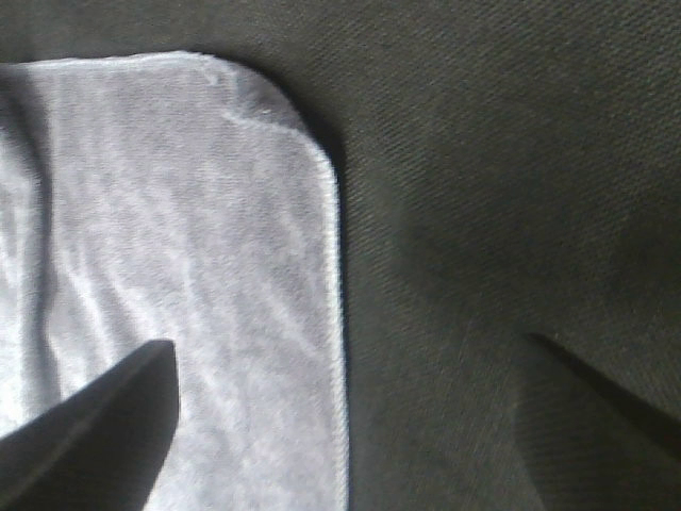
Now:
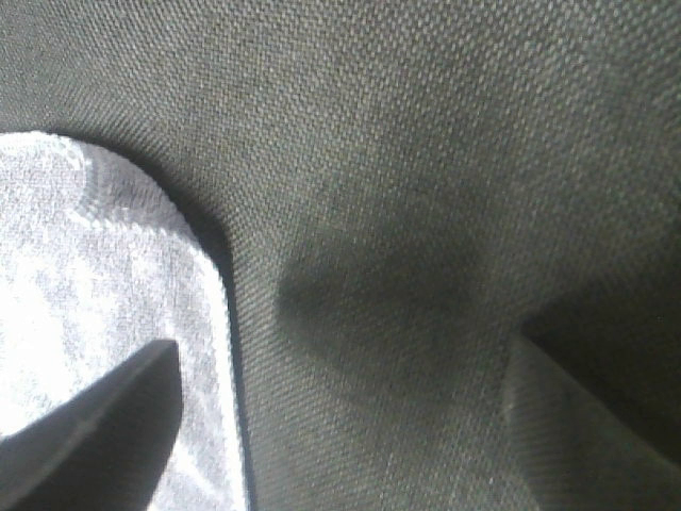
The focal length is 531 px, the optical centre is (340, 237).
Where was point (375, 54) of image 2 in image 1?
out of view
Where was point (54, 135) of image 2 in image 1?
[196, 54]
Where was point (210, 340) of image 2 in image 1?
[320, 228]
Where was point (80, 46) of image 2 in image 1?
out of view
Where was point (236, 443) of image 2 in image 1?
[337, 317]
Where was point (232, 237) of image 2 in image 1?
[346, 142]
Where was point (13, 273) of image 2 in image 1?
[146, 174]
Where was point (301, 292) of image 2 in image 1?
[403, 186]
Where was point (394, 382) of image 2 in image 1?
[478, 259]
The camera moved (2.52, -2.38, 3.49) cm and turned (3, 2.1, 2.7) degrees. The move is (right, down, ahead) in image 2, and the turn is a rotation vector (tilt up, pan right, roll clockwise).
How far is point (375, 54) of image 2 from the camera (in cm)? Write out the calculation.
Match in image 1: out of view, so can't triangulate
Depth: about 12.9 cm
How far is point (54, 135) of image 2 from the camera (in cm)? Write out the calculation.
Match in image 1: (196, 54)
Lens distortion: small
Corrected for the turn = (196, 54) rotated by (-3, -2.1, -2.7) degrees = (170, 90)
Disparity in x = 170 - 54 = 116 px
Pixels from centre = 170 - 340 = -170 px
Depth = (focal length * move right - pixels from centre * move ahead) / disparity = (531 * 2.52 - (-170) * 3.49) / 116 = (1338.12 - (-593.3)) / 116 = 1931.42 / 116 = 16.7 cm
